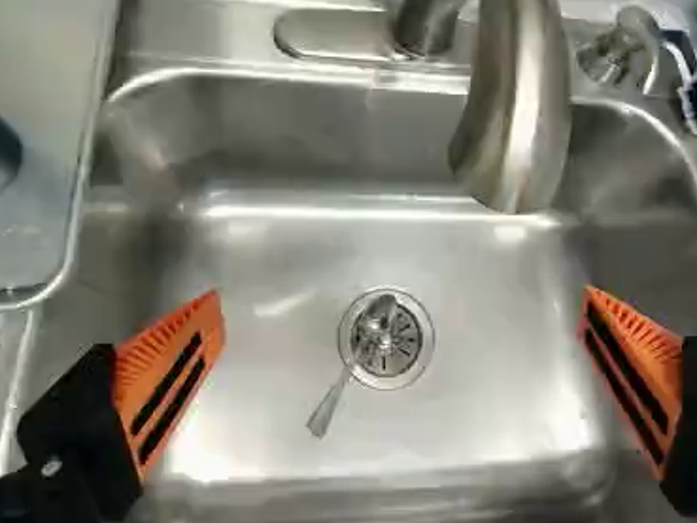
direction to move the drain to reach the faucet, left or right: right
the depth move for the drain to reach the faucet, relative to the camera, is closer
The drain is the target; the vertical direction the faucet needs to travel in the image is down.
